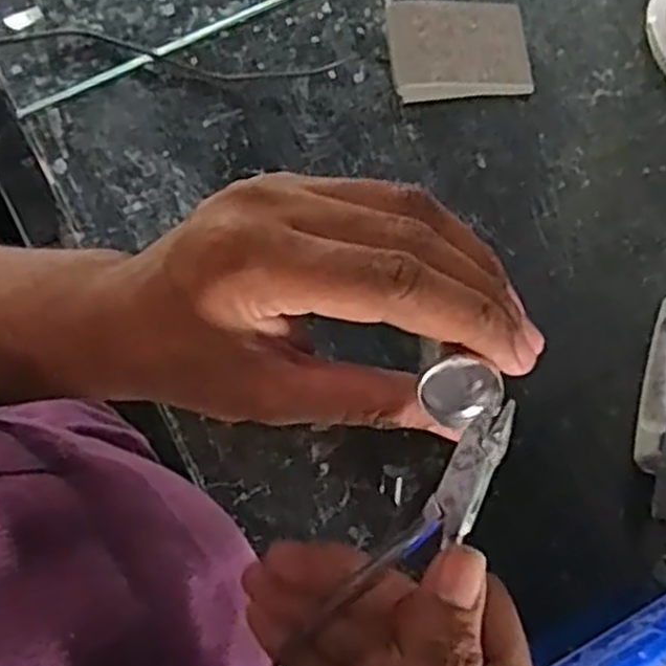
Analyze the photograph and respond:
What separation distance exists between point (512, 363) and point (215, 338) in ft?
0.297

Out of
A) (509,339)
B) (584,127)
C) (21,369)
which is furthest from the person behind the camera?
(584,127)

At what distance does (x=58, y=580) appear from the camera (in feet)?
0.792

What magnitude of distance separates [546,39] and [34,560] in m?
0.545

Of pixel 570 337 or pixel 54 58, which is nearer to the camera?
pixel 570 337

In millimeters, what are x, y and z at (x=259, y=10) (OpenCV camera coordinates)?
(-55, -243, 642)

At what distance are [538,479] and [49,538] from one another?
0.374 metres

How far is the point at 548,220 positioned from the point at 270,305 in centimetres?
40.4

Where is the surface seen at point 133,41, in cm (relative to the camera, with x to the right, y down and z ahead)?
(-14.8, -21.8, 64.0)

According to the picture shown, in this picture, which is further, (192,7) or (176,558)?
(192,7)

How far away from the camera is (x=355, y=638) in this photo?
0.855 feet

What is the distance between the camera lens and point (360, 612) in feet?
0.848

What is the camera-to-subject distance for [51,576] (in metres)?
0.240

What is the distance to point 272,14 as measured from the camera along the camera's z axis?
641 millimetres

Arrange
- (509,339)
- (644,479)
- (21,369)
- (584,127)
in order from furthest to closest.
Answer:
(584,127), (644,479), (21,369), (509,339)

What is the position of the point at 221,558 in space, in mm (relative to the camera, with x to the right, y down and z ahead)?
(-47, 95, 341)

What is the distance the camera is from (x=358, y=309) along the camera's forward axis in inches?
9.09

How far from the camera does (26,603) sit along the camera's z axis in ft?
0.736

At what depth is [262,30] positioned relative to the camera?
0.639m

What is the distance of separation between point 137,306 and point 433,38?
1.328 feet

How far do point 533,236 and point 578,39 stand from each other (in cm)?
16.3

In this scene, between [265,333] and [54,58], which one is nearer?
[265,333]

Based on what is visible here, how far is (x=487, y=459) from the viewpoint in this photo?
233mm
